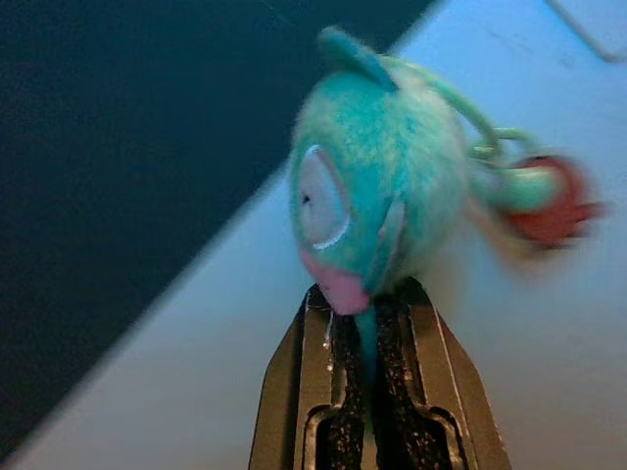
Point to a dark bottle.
I can't tell, because I don't see any dark bottle.
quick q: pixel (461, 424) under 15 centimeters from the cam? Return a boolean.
True
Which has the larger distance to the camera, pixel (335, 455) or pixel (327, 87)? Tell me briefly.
Pixel (327, 87) is further away.
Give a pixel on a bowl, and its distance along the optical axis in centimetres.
I can't spot any bowl.
